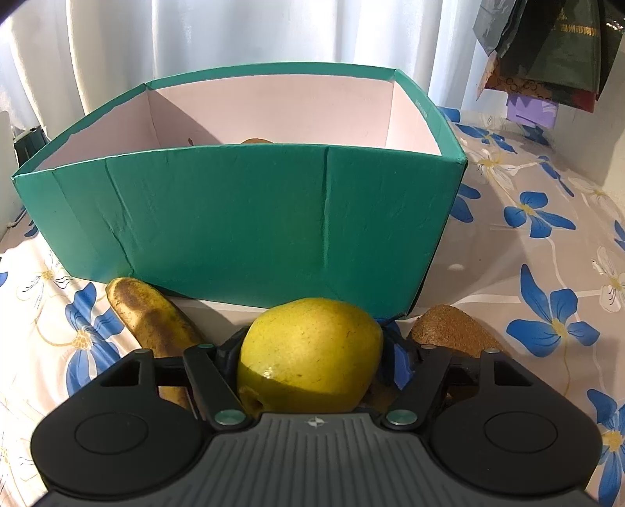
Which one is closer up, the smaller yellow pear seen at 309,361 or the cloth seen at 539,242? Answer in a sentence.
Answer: The closer one is the smaller yellow pear.
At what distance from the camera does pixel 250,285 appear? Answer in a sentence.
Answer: I'd estimate 157 mm.
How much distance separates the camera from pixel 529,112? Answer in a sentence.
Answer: It's about 293 mm away.
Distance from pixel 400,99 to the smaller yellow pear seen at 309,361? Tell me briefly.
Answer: Looks like 236 mm.
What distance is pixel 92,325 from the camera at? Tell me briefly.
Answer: Close to 163 mm.
